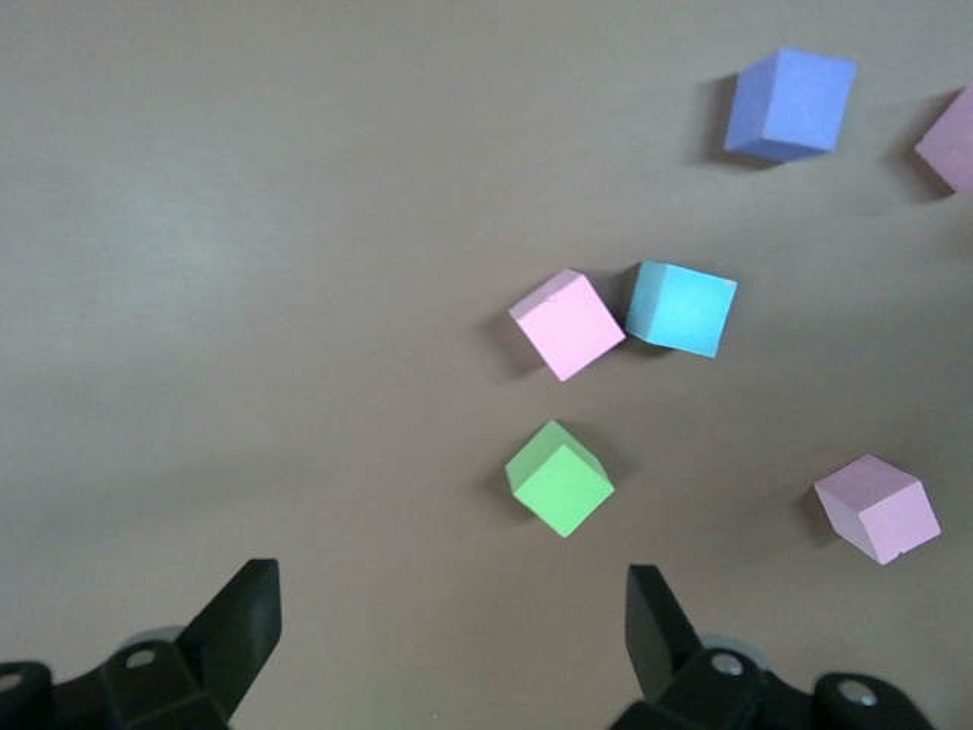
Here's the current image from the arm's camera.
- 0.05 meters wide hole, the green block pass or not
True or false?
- false
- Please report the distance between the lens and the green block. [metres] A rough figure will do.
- 0.47 meters
